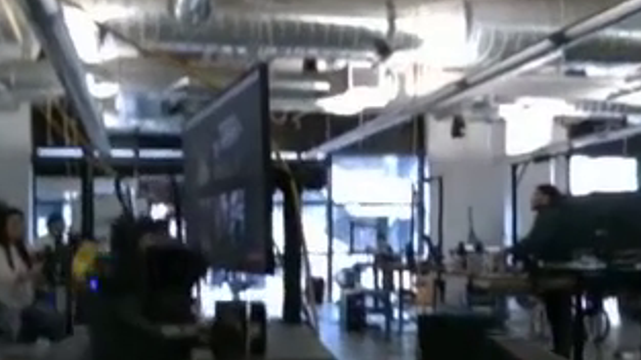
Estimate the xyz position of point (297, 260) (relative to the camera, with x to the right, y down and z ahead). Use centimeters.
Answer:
(-5.7, 19.2, 156.5)

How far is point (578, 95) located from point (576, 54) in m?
0.786

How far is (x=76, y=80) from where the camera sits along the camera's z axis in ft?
14.421

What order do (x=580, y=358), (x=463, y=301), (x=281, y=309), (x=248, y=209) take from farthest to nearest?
(x=463, y=301), (x=580, y=358), (x=281, y=309), (x=248, y=209)

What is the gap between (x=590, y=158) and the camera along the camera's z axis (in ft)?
18.786

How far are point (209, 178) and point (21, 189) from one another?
15.298ft

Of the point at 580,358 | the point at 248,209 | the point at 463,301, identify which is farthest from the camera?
the point at 463,301

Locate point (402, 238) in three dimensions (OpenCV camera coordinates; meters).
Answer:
(0.650, 0.488, 5.563)

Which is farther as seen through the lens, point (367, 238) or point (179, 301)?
point (367, 238)

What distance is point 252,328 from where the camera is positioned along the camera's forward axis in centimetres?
61.4

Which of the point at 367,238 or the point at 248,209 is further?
the point at 367,238

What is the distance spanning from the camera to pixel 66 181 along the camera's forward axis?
5.463m

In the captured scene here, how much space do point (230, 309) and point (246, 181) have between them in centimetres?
63.1

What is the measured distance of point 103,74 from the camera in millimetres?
5215

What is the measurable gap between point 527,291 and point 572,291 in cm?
31.2

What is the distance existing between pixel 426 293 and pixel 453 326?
0.689 metres

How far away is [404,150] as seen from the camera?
568.8 cm

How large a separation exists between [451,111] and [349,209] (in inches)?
45.93

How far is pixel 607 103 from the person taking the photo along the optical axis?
5.784m

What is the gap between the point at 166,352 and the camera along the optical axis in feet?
1.843

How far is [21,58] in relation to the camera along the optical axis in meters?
5.193

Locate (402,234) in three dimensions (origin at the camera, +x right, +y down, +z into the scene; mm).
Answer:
(650, 454, 5570)

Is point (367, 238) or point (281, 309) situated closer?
point (281, 309)
